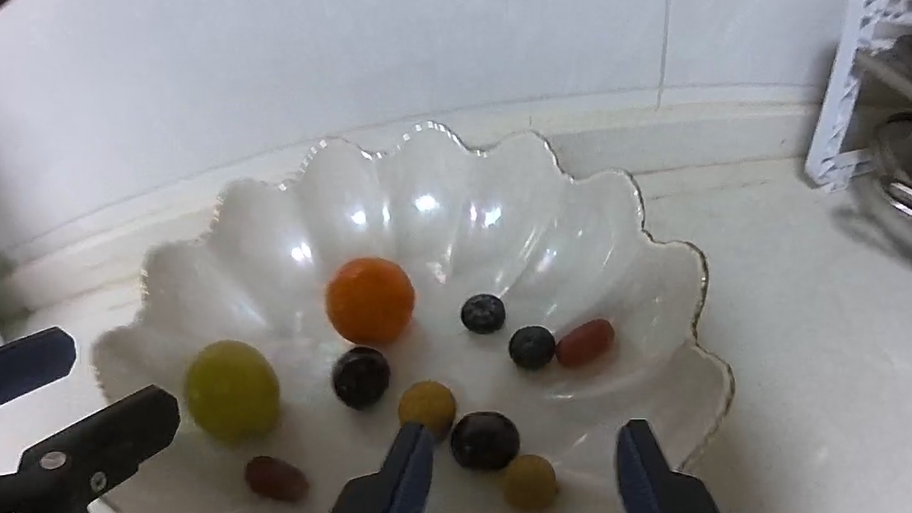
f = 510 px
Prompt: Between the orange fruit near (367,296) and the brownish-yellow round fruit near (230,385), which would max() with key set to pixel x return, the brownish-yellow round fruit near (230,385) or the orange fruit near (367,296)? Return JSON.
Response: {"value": "the orange fruit"}

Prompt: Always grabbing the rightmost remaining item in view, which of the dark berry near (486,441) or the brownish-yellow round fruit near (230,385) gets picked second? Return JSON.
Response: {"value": "the brownish-yellow round fruit"}

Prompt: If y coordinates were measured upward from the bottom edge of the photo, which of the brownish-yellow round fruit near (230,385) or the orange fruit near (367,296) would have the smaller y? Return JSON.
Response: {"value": "the brownish-yellow round fruit"}

